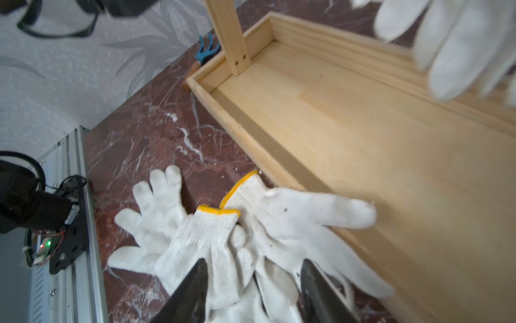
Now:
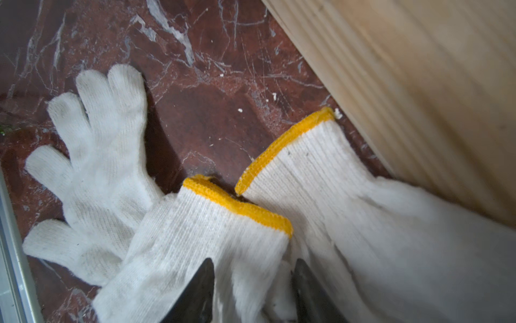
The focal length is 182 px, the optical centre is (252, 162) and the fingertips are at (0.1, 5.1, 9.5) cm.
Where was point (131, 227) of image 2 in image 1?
[170, 235]
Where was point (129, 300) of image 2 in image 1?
[172, 257]
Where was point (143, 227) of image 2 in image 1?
[179, 227]
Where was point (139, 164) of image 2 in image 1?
[178, 202]
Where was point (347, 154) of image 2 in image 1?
[260, 184]
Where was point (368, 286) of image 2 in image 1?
[267, 228]
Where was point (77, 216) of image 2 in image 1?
[144, 235]
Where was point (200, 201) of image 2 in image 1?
[204, 214]
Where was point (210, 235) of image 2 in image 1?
[208, 226]
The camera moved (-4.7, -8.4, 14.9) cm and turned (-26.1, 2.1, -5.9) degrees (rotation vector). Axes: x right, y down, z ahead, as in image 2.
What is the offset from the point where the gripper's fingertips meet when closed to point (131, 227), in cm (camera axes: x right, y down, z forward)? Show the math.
Match in image 1: (170, 235)
Lens distortion: small
With the camera's turn undone = (170, 235) rotated by (26.1, -2.1, 5.9) degrees = (164, 140)
Disparity in y = 140 - 227 = -87 px
Pixels from centre = 140 - 162 = -22 px
Depth = (focal length × move down - pixels from centre × move ahead) / disparity = (182 × (-8.4) - (-22) × 14.9) / (-87) = (-1528.8 - (-327.8)) / (-87) = -1201 / (-87) = 13.8 cm
Right of the camera ≈ -9.2 cm
Down from the camera ≈ 4.6 cm
Offset = (right, down, depth) - fingertips = (-9.2, 4.6, 13.8) - (0.1, 5.1, 9.5) = (-9.3, -0.5, 4.3) cm
Is that point where the fingertips would close? no
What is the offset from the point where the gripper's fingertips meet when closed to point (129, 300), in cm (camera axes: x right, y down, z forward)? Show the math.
Match in image 1: (172, 257)
Lens distortion: small
With the camera's turn undone = (172, 257) rotated by (26.1, -2.1, 5.9) degrees = (168, 160)
Disparity in y = 160 - 300 = -140 px
Pixels from centre = 160 - 162 = -2 px
Depth = (focal length × move down - pixels from centre × move ahead) / disparity = (182 × (-8.4) - (-2) × 14.9) / (-140) = (-1528.8 - (-29.8)) / (-140) = -1499 / (-140) = 10.7 cm
Right of the camera ≈ -7.3 cm
Down from the camera ≈ 7.6 cm
Offset = (right, down, depth) - fingertips = (-7.3, 7.6, 10.7) - (0.1, 5.1, 9.5) = (-7.4, 2.5, 1.2) cm
Is that point where the fingertips would close? no
